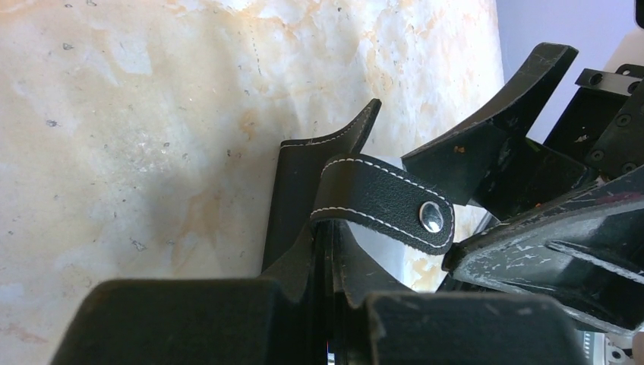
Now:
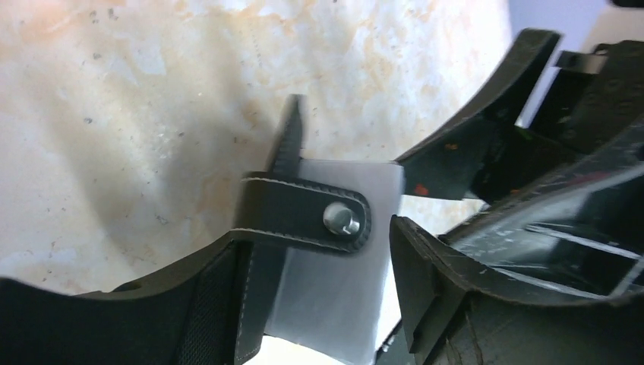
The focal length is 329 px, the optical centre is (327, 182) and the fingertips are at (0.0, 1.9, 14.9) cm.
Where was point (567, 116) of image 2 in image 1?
[587, 137]
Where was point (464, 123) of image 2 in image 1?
[474, 127]
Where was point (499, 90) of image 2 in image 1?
[511, 98]
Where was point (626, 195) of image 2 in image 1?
out of view
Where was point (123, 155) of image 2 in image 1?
[94, 167]
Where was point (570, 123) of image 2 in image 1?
[599, 144]
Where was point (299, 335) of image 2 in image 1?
out of view
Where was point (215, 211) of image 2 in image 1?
[202, 235]
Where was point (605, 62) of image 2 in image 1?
[636, 84]
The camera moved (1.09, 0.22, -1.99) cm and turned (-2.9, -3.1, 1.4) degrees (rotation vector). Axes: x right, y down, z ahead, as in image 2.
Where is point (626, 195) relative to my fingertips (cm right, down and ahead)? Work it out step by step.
Match in image 1: out of view, so can't triangulate
Depth ≈ 13.0 cm
Right of the camera ≈ 12.0 cm
Down from the camera ≈ 0.5 cm
Offset = (right, down, depth) - fingertips = (12.0, 0.5, 13.0) - (0.0, 1.9, 14.9) = (12.0, -1.4, -1.9) cm
Between the fingers? no
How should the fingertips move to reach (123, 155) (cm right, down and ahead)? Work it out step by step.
Match in image 1: (94, 167)
Lens distortion: small
Without the rotation = (94, 167) rotated by (2.9, 3.1, -1.4) degrees = (119, 156)
Disparity in x = 119 - 123 = -4 px, too small to triangulate
Depth ≈ 13.6 cm
Right of the camera = (x - centre x) * depth / focal length = (123 - 327) * 13.6 / 329 = -8.4 cm
Down from the camera = (y - centre y) * depth / focal length = (155 - 182) * 13.6 / 329 = -1.1 cm
Offset = (right, down, depth) - fingertips = (-8.4, -1.1, 13.6) - (0.0, 1.9, 14.9) = (-8.4, -3.0, -1.3) cm
Between the fingers? no
